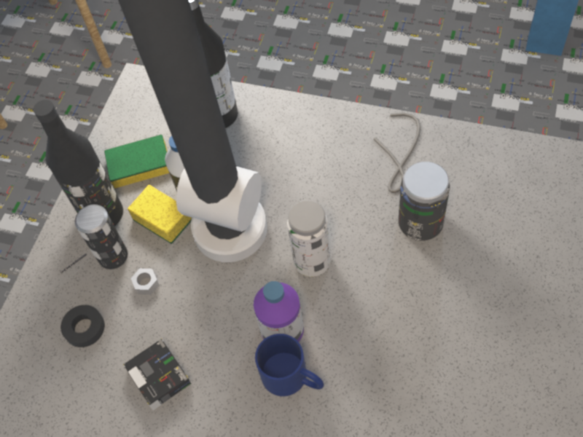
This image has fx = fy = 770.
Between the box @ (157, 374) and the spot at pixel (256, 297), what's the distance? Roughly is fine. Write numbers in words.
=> twenty centimetres
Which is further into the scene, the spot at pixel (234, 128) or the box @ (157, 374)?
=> the spot at pixel (234, 128)
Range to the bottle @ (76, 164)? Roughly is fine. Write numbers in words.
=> one hundred twenty-one centimetres
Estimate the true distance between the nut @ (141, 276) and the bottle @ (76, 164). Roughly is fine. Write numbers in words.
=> twenty-two centimetres
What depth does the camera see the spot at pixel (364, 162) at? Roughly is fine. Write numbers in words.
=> one hundred forty centimetres
